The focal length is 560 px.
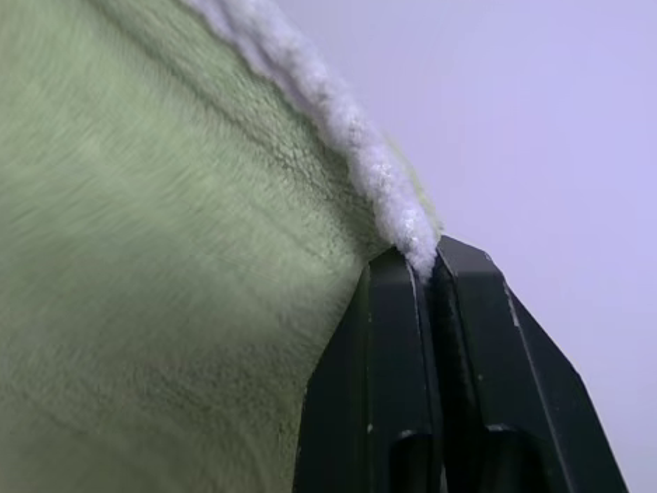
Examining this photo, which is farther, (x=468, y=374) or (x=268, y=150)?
(x=268, y=150)

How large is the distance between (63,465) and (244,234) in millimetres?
55

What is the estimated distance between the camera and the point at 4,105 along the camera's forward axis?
9.4 cm

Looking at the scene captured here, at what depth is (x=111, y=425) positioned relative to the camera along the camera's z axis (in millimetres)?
103

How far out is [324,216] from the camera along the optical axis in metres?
0.10

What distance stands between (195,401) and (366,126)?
5.7 cm

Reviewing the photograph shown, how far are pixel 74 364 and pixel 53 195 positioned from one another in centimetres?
3.0

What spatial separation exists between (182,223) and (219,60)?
0.092 ft

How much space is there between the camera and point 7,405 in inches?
4.14

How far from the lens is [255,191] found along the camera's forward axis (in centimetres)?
9.5

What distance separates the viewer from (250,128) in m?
0.09

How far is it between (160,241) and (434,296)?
4.9cm

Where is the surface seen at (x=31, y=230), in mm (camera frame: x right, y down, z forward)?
(-51, -3, 98)

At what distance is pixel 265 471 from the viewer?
9.9 centimetres

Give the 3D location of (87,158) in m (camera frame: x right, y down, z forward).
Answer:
(-0.041, -0.015, 0.096)

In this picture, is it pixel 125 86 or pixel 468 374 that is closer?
pixel 468 374

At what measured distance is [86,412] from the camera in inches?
4.06

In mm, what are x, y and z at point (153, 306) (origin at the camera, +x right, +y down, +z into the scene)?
(-31, 10, 99)

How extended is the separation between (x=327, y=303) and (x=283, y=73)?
3.9cm

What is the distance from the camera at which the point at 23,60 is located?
0.09 metres
